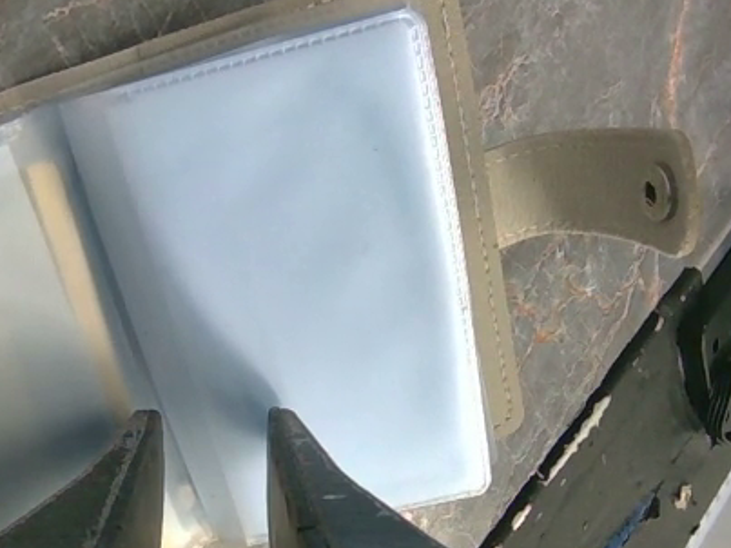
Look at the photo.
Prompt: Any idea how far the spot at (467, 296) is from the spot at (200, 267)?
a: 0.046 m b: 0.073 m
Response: a

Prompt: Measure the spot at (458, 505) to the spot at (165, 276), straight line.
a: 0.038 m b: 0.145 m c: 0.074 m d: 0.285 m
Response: b

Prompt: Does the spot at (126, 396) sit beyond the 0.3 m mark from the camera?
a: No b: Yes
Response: a

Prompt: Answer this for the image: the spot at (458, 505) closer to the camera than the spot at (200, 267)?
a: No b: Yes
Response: a

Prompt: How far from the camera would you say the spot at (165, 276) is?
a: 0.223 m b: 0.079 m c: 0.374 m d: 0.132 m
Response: d

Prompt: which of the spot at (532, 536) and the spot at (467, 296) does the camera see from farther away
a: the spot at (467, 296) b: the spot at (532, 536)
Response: b

